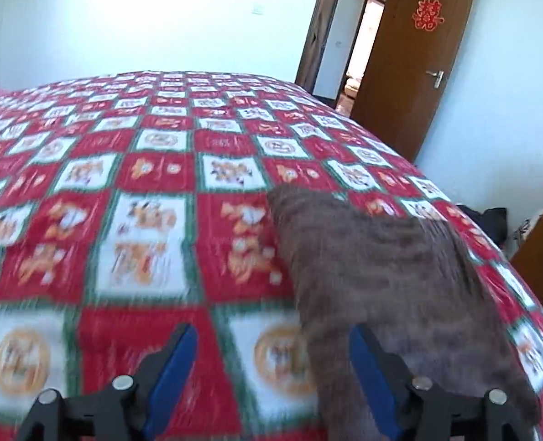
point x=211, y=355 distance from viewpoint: 15.5 cm.
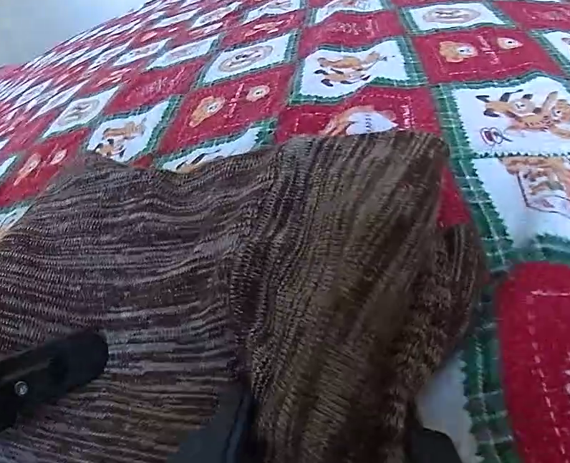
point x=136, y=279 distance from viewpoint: 15.4 cm.
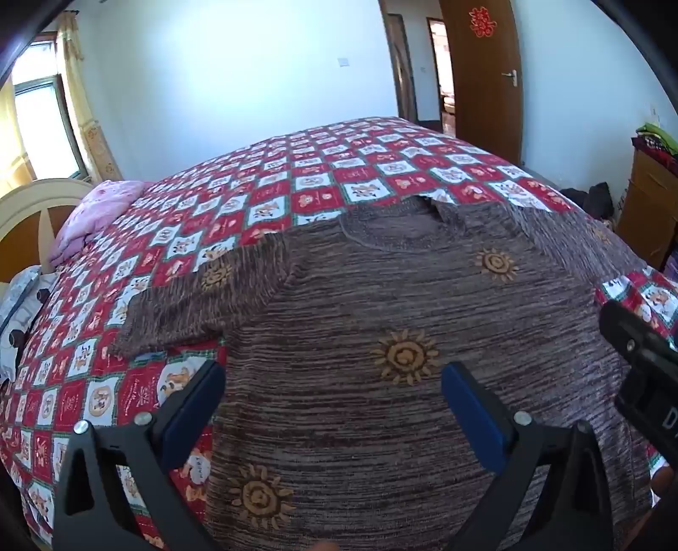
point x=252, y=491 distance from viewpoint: 14.4 cm.
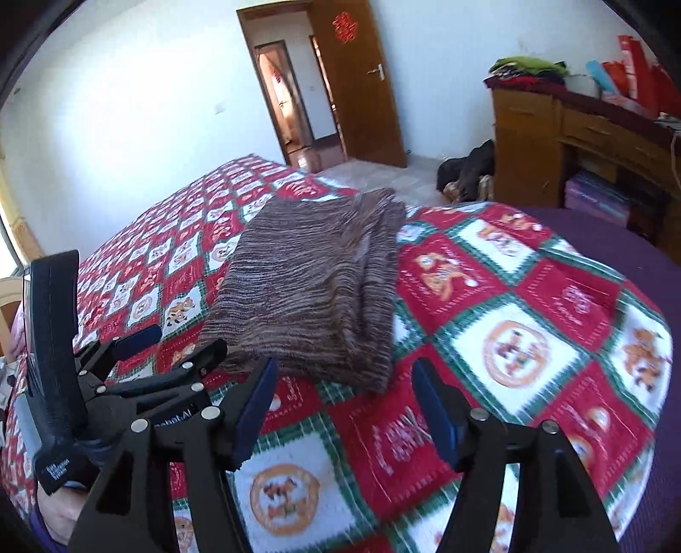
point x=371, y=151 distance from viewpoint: 245.9 cm.
